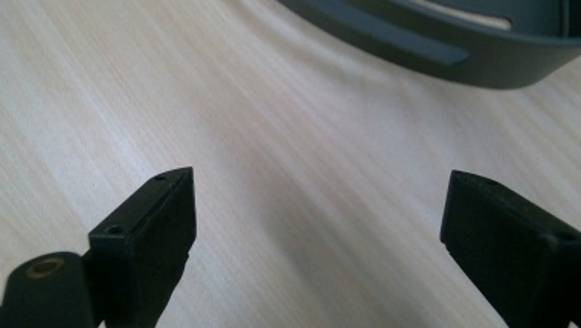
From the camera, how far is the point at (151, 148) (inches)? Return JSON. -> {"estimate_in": 5.9}
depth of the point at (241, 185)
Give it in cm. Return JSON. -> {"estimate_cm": 14.7}
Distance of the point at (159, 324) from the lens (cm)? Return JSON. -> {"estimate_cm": 14.1}
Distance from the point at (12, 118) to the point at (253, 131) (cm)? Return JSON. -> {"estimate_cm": 11.5}
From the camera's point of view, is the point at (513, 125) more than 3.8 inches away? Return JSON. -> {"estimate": true}
